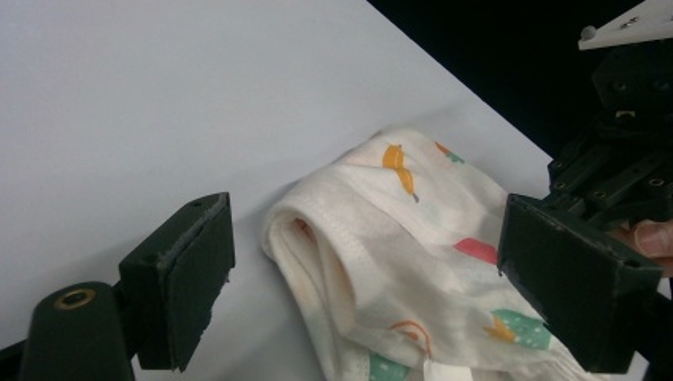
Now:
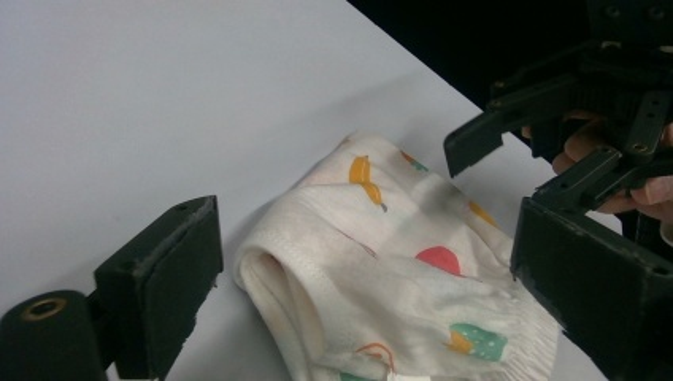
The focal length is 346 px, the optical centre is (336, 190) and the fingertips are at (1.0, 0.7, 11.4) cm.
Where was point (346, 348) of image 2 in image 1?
[379, 322]
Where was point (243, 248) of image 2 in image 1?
[275, 209]
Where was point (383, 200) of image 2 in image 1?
[415, 190]
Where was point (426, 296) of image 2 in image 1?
[463, 282]
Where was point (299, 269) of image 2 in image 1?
[333, 233]
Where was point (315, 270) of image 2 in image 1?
[349, 237]
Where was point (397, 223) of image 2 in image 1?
[430, 212]
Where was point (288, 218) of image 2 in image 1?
[322, 187]
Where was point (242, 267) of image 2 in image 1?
[271, 231]
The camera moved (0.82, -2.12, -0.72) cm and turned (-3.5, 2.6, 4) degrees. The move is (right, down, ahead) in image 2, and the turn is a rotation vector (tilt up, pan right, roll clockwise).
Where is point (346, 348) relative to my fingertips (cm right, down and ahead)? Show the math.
In image 1: (379, 322)
Lens distortion: small
Corrected for the turn = (379, 322) rotated by (3.5, -2.6, -4) degrees = (371, 295)
Disparity in y = 295 - 348 = -53 px
Pixels from centre = 295 - 190 = 105 px
Depth = (focal length × move down - pixels from centre × move ahead) / disparity = (346 × (-2.12) - 105 × (-0.72)) / (-53) = (-733.52 - (-75.6)) / (-53) = -657.92 / (-53) = 12.4 cm
Right of the camera = (x - centre x) × depth / focal length = (346 - 336) × 12.4 / 346 = 0.4 cm
Down from the camera = (y - centre y) × depth / focal length = (348 - 190) × 12.4 / 346 = 5.7 cm
From the fingertips = (right, down, depth) - fingertips = (0.4, 5.7, 12.4) - (1.0, 0.7, 11.4) = (-0.6, 5.0, 1.0) cm
Between the fingers? no
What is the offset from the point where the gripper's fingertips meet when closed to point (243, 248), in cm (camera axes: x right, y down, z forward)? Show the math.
In image 1: (275, 209)
Lens distortion: small
Corrected for the turn = (275, 209) rotated by (3.5, -2.6, -4) degrees = (260, 193)
Disparity in y = 193 - 248 = -55 px
Pixels from centre = 193 - 190 = 3 px
Depth = (focal length × move down - pixels from centre × move ahead) / disparity = (346 × (-2.12) - 3 × (-0.72)) / (-55) = (-733.52 - (-2.16)) / (-55) = -731.36 / (-55) = 13.3 cm
Right of the camera = (x - centre x) × depth / focal length = (243 - 336) × 13.3 / 346 = -3.6 cm
Down from the camera = (y - centre y) × depth / focal length = (248 - 190) × 13.3 / 346 = 2.2 cm
From the fingertips = (right, down, depth) - fingertips = (-3.6, 2.2, 13.3) - (1.0, 0.7, 11.4) = (-4.6, 1.5, 1.9) cm
Between the fingers? no
